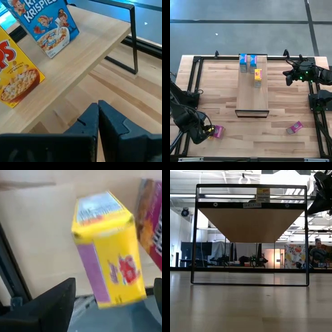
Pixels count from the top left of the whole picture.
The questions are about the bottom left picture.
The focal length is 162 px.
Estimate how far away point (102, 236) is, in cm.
10.4
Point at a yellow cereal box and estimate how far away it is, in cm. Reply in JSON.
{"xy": [109, 252], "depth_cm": 11.0}
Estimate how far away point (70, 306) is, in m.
0.09
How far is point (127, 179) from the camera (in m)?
0.20
